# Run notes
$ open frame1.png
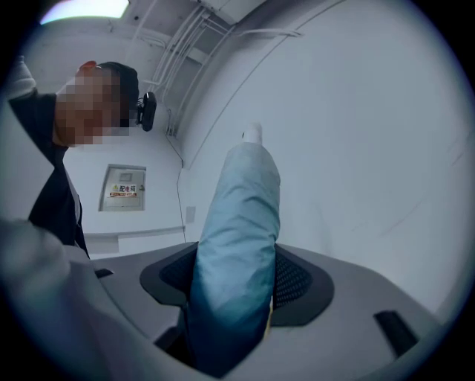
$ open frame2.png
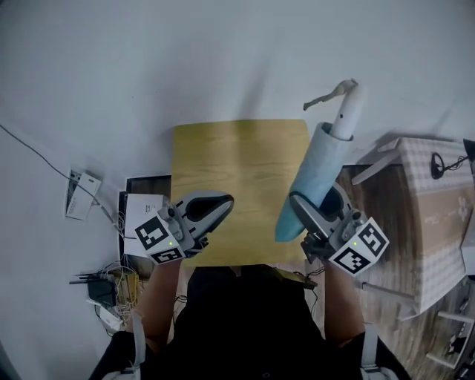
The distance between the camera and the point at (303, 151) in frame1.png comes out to 42.9 cm.
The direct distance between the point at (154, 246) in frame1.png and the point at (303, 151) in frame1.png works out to 131.8 cm.
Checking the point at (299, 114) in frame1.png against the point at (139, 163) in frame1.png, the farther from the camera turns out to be the point at (139, 163) in frame1.png.
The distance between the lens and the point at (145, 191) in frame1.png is 100.9 cm.
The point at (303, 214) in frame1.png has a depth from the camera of 42.9 cm.
